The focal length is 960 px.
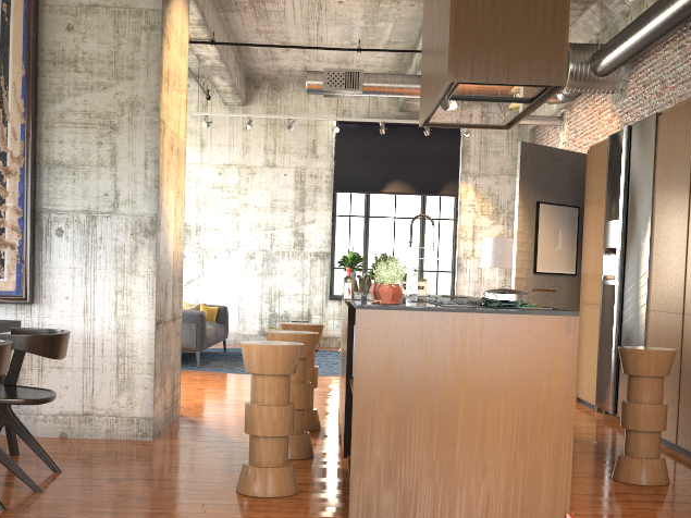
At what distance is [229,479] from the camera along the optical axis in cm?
650

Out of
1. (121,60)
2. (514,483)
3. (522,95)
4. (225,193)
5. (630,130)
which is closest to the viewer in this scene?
(514,483)

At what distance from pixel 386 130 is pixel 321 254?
9.00ft

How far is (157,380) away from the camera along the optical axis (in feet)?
26.5

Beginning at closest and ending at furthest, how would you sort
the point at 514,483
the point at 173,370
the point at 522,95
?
the point at 514,483, the point at 522,95, the point at 173,370

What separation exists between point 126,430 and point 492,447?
12.1 ft

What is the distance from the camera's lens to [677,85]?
1121 cm

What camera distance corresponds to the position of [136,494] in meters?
5.96

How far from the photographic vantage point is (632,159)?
9.73m

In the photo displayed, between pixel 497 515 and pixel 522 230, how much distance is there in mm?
6955

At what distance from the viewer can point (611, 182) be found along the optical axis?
10.4 meters

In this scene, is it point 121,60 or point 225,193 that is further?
point 225,193

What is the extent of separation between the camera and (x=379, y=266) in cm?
597

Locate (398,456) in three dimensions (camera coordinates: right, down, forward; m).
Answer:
(0.30, 1.10, 5.33)

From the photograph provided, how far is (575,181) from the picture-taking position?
1265 cm

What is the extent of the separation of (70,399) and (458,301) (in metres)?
3.57

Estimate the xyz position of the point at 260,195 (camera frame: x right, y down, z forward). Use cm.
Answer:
(-167, -124, 1914)

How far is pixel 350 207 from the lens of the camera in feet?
63.2

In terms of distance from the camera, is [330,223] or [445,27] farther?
[330,223]

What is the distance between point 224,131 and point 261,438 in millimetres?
13683

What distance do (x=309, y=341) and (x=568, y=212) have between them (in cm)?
619

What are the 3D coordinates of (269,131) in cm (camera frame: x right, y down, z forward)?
(-149, -249, 1916)

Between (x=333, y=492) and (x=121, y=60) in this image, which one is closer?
(x=333, y=492)
